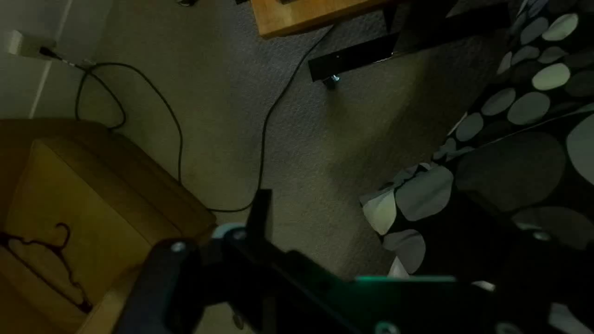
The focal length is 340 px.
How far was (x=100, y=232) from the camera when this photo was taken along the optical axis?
1055 mm

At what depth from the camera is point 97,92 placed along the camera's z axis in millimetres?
1477

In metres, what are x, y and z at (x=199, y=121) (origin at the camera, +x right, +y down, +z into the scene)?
(-0.403, -0.189, 1.390)

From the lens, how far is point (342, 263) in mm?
1318

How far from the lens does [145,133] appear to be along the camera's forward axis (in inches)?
56.99

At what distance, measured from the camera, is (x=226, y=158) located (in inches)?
54.46

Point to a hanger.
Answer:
(55,250)

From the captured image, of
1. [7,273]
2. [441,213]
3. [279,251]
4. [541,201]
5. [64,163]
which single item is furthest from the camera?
[7,273]

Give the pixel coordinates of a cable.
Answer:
[267,120]

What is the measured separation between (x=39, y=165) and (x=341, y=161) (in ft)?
3.33

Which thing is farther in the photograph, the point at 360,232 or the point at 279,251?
the point at 360,232

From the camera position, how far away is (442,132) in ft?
3.90

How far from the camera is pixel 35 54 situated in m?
1.24

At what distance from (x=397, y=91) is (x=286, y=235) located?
2.266 feet

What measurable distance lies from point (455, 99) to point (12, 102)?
1.60 meters

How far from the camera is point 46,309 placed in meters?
1.17

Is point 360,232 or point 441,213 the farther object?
point 360,232

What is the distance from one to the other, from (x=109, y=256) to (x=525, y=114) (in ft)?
3.72

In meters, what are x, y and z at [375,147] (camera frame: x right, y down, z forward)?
(0.282, -0.076, 1.251)
